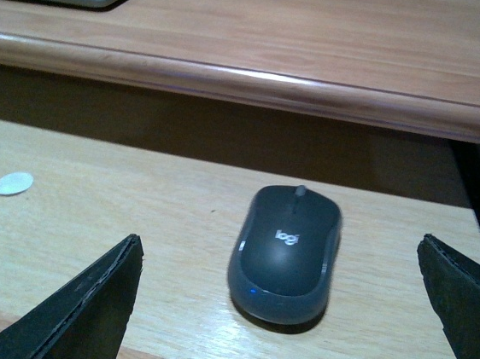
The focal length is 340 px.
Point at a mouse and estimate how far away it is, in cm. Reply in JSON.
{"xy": [285, 252], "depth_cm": 18.0}
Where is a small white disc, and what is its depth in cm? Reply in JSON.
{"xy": [14, 182], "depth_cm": 24.9}
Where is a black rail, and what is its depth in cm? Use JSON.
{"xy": [476, 194], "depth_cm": 25.4}
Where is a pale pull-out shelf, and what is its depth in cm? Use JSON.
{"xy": [164, 202], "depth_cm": 24.2}
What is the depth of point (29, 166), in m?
0.26
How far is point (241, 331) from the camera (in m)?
0.18
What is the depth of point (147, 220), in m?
0.23
